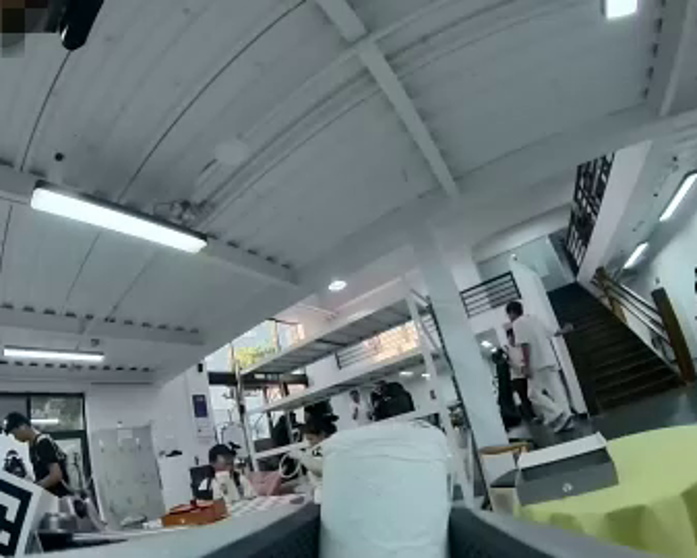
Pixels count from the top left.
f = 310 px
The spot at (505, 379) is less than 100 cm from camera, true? No.
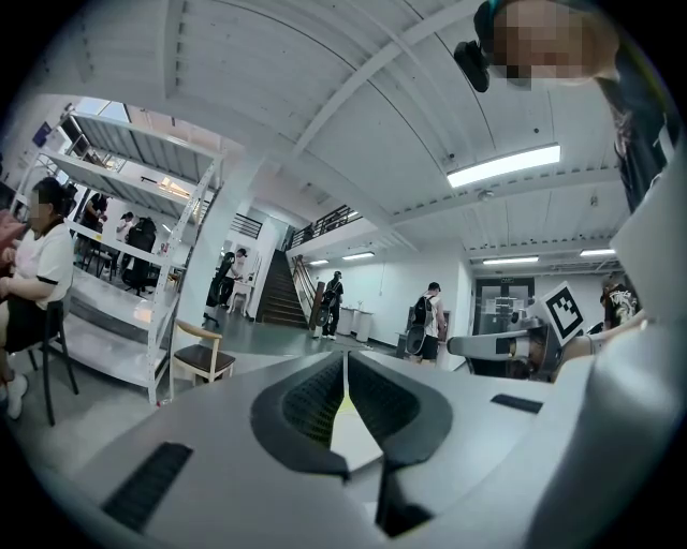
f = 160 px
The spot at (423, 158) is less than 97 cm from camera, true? No.
